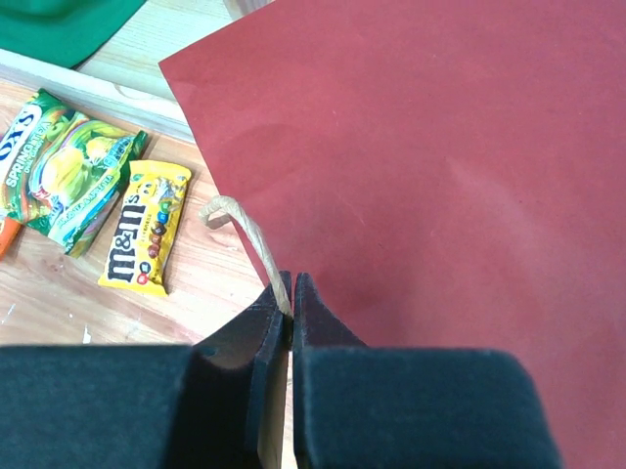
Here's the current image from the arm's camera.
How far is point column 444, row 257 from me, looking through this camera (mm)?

Somewhere near 168 millimetres.

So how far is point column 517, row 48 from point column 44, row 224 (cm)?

They're about 41.4 centimetres apart.

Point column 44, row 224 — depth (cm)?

About 36.7 centimetres from the camera.

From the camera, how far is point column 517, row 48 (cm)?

Looks like 19.3 centimetres.

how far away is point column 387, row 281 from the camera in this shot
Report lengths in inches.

The depth is 6.7 inches.

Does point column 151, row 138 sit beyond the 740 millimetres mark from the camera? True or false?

False.

